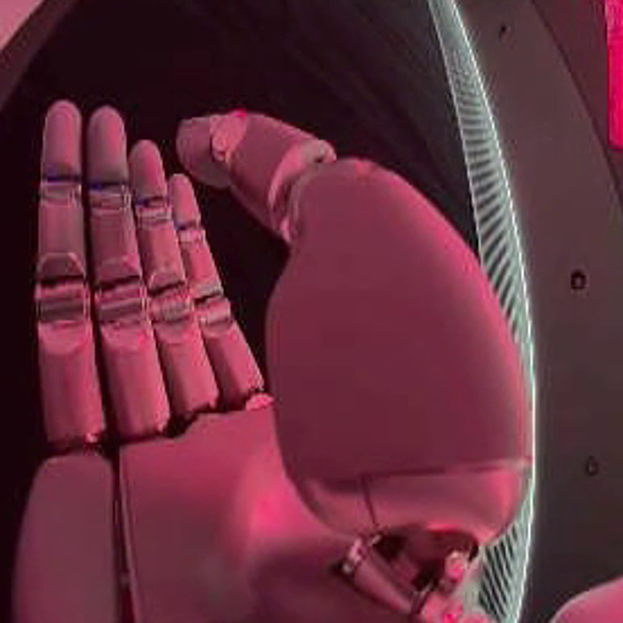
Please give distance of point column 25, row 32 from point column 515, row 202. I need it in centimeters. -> 202.5 centimeters
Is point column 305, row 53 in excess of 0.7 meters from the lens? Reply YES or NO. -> YES
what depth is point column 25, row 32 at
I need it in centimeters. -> 13.2 centimeters
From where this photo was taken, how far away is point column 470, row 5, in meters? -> 1.729 meters
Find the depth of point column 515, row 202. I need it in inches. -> 60.0 inches
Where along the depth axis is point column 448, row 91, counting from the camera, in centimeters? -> 187.2 centimeters
